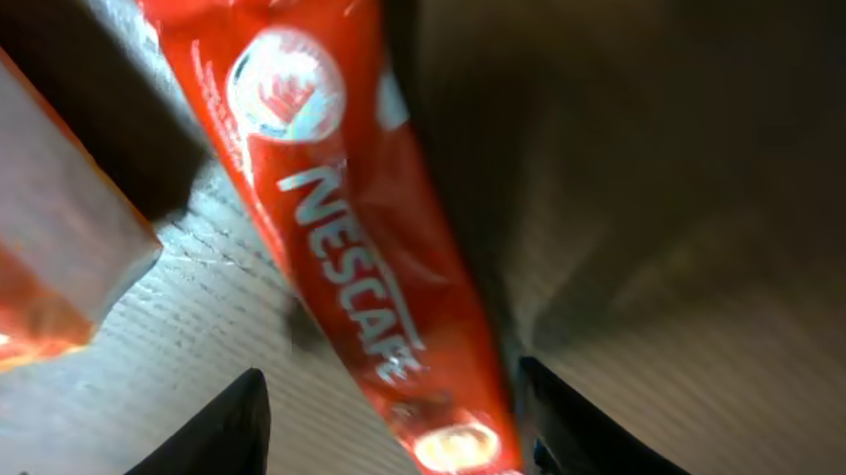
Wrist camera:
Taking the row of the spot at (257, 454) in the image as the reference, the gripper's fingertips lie above it.
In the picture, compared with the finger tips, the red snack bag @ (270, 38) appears higher.
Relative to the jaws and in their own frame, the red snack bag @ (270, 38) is 1.4 cm to the left, 6.9 cm up and 0.8 cm back.
